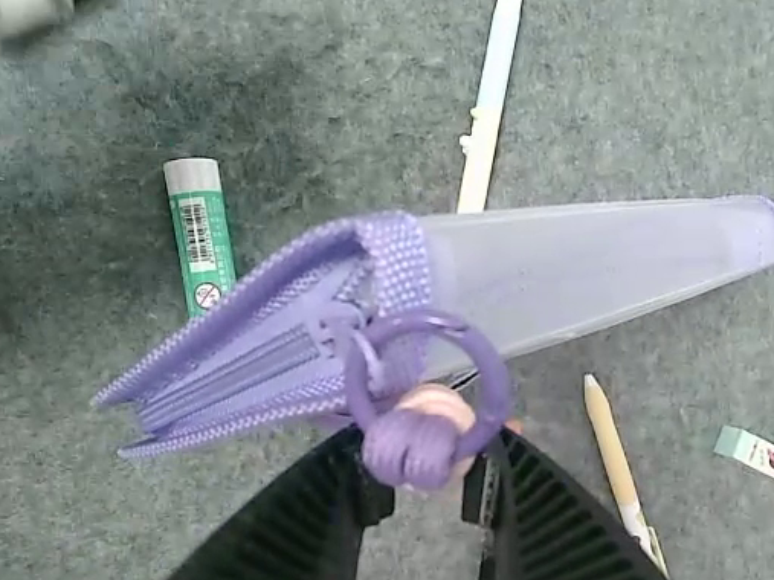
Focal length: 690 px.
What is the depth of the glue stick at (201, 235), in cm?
24.7
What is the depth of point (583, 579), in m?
0.090
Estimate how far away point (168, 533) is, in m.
0.275
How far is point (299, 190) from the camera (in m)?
0.285
